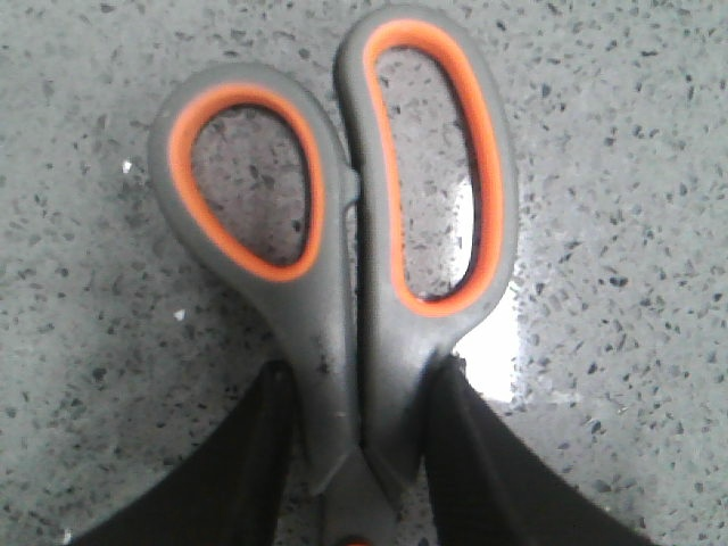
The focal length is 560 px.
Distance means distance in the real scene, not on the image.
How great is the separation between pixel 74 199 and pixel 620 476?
0.14 m

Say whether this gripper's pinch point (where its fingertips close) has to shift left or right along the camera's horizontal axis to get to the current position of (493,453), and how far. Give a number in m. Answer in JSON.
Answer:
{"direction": "right", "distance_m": 0.020}

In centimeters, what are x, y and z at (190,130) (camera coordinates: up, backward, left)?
(2.5, -11.9, 3.7)

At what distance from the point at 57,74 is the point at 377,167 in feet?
0.24

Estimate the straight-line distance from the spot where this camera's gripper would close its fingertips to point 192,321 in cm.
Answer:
4.2

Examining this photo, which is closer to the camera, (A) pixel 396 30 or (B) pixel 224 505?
(B) pixel 224 505

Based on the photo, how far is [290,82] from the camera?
119 millimetres

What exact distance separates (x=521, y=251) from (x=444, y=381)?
0.123 ft

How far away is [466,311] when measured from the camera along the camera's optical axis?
11.9 cm

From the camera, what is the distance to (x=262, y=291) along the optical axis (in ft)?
0.37

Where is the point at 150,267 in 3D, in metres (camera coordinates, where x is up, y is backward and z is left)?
(-0.004, -0.123, 0.047)

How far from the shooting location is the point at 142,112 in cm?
12.4

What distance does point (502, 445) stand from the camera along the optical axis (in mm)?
89

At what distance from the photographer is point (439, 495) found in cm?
10.8

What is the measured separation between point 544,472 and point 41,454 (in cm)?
10.4

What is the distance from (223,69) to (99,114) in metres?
0.03

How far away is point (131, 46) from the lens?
4.88 inches

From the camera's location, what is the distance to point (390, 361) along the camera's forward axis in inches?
4.51

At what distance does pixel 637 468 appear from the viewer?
0.13 metres

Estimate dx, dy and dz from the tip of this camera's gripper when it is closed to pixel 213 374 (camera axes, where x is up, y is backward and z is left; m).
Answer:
(0.006, -0.008, 0.033)

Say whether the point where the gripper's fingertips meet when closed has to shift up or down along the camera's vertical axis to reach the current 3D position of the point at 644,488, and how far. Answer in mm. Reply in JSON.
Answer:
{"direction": "down", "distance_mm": 22}

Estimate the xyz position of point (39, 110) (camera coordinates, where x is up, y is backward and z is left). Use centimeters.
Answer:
(3.0, -12.2, 7.0)

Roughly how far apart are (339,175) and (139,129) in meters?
0.05

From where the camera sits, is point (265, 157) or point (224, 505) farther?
point (265, 157)
